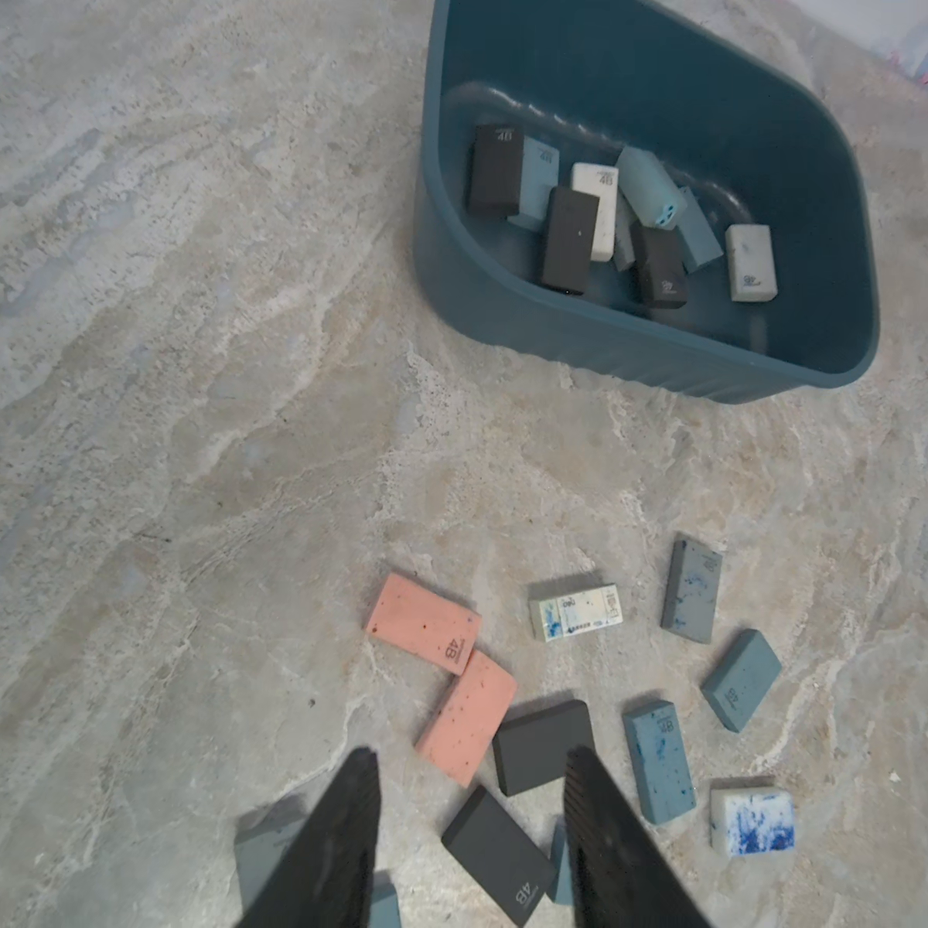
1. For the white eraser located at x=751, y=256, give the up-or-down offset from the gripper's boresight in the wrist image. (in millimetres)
up: 54
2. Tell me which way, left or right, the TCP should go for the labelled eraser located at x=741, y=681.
right
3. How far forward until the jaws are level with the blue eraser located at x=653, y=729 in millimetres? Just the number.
102
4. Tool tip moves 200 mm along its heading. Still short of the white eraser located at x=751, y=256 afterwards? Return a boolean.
True
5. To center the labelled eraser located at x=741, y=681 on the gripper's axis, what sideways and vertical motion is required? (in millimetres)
right: 134, down: 119
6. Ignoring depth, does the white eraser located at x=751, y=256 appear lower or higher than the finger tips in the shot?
Higher
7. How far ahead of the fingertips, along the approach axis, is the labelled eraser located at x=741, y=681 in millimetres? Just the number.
127
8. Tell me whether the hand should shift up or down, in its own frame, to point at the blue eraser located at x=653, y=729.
down
